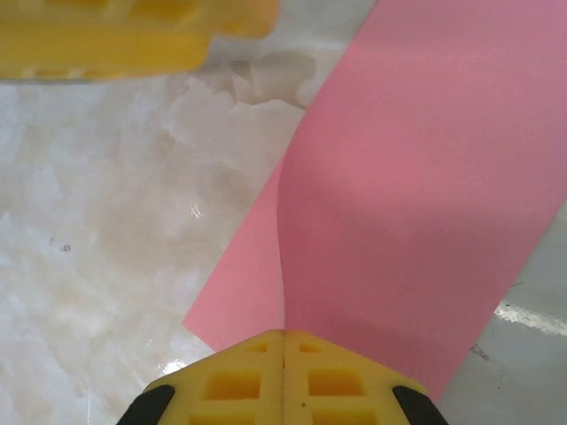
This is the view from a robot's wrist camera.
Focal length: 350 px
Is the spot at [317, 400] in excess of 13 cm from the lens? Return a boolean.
false
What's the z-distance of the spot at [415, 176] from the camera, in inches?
~5.2 in
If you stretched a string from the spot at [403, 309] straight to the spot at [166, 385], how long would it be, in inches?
~3.6 in
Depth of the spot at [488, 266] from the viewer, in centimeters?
~12.1 cm
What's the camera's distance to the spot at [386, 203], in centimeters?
~13.2 cm
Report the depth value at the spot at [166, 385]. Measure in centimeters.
~6.3 cm
